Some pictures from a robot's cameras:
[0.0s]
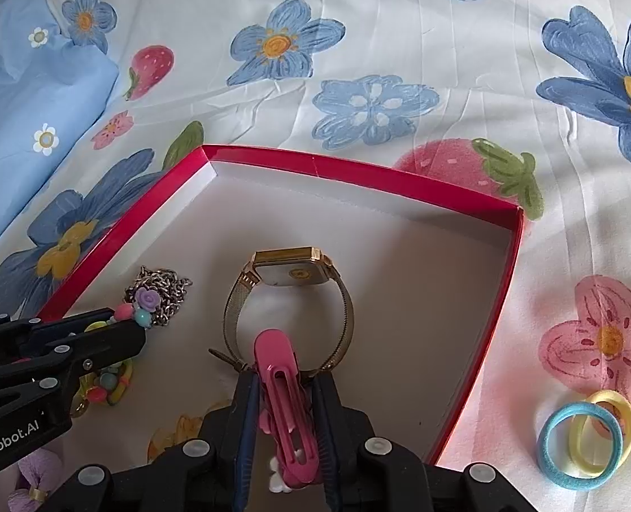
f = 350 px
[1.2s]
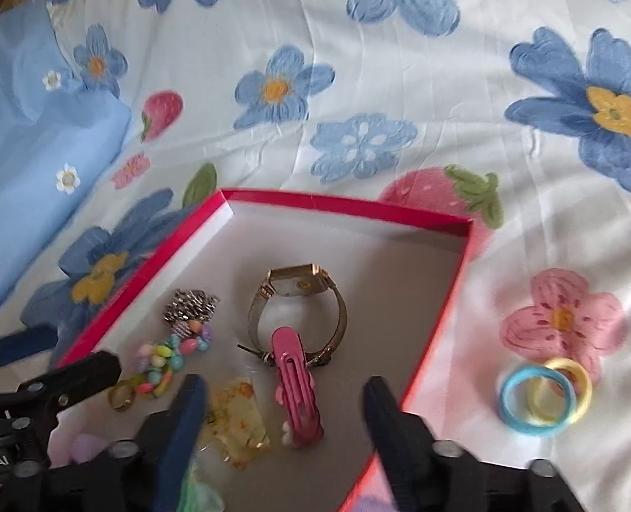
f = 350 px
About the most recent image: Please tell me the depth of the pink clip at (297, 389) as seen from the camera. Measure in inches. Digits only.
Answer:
6.1
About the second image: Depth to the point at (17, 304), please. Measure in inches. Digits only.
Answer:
13.7
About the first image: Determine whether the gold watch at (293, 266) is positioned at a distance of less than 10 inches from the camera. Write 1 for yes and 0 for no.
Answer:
1
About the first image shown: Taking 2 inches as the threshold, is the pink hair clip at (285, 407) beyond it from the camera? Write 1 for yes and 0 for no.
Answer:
1
